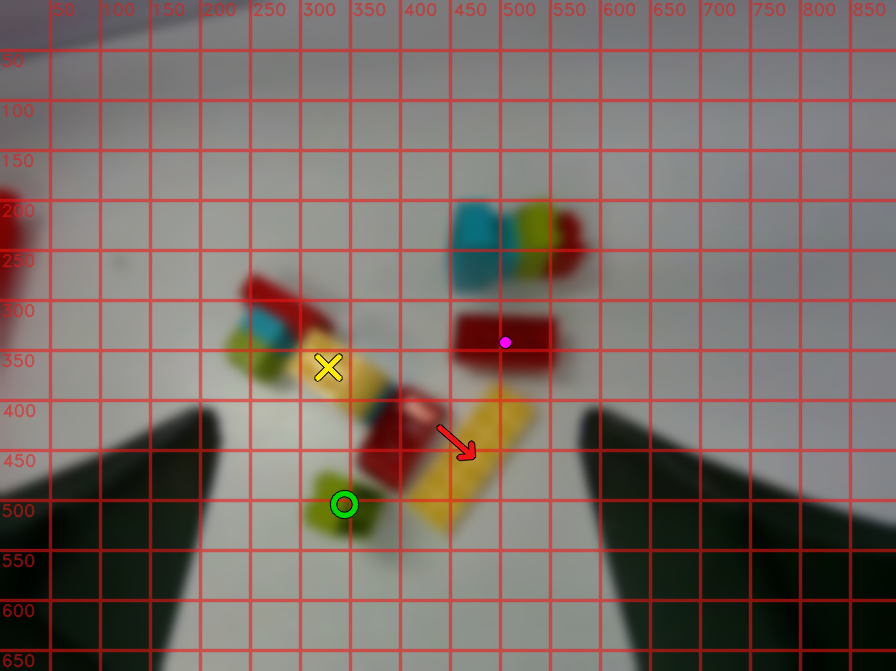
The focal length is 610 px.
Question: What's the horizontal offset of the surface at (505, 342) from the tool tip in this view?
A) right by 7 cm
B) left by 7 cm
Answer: A

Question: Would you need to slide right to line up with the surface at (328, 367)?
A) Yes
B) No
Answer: B

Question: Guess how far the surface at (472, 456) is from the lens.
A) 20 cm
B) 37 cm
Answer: B

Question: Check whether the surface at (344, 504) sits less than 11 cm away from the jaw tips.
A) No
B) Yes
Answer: A

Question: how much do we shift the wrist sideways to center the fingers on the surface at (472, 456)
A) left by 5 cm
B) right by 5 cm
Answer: B

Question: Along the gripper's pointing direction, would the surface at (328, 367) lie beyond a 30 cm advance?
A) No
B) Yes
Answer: A

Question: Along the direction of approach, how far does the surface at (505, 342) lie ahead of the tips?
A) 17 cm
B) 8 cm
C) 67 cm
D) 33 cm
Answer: A

